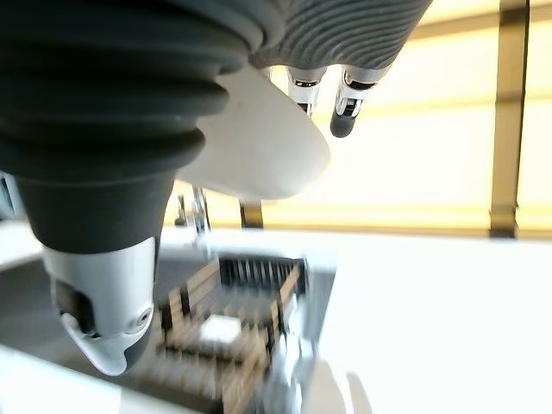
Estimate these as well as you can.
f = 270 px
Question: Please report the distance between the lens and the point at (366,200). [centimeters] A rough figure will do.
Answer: 82 centimeters.

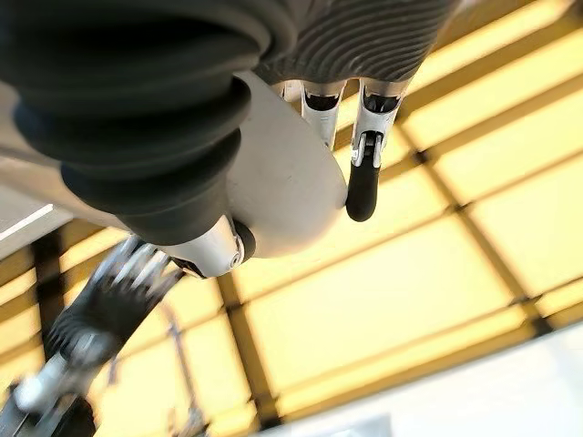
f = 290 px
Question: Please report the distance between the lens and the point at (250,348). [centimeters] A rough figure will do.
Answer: 85 centimeters.

